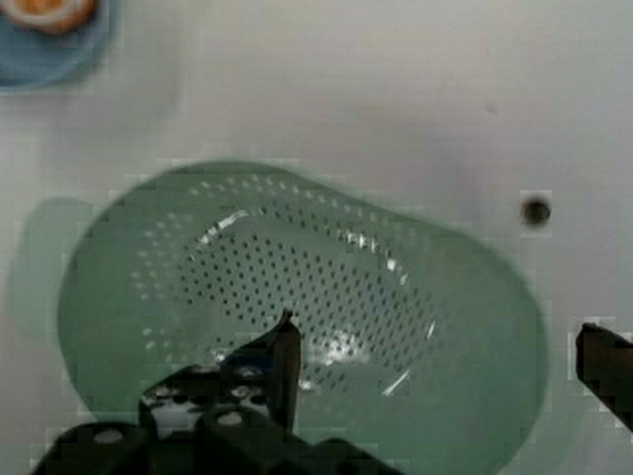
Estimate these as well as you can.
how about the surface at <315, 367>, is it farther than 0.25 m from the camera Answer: Yes
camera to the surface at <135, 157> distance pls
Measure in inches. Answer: 14.7 in
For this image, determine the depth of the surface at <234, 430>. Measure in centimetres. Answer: 10.0 cm
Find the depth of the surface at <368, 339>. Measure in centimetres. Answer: 34.9 cm
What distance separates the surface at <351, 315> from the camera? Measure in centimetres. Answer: 35.0 cm
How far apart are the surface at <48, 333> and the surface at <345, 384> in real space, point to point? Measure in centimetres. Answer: 18.1 cm
